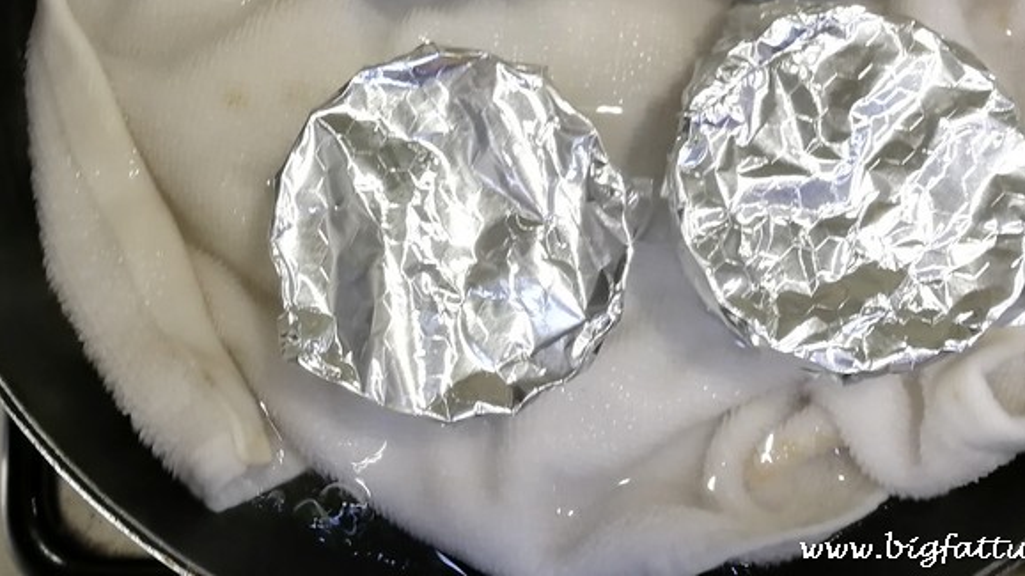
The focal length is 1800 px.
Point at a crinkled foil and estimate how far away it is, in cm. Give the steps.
Pixel: (853, 188)
Endpoints: (712, 54), (999, 319)
Size in pixels = √((999 − 712)² + (319 − 54)²) = 391 px
Actual size ≈ 8.2 cm
Distance from the camera = focal length × actual size / size in pixels = 1800 × 8.2 / 391 = 37.7 cm
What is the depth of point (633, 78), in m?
0.401
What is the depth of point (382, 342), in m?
0.365
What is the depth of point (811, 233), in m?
0.377
